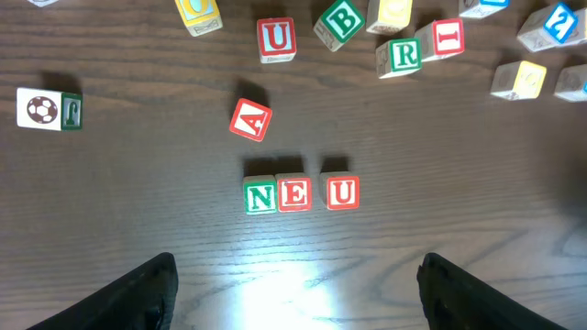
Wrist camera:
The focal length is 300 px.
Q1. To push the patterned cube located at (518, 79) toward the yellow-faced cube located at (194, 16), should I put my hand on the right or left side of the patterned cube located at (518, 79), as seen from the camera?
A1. Right

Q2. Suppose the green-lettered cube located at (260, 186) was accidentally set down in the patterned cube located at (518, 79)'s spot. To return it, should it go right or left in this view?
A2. Left

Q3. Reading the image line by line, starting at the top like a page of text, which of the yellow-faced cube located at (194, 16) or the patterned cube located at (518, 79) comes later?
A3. The patterned cube

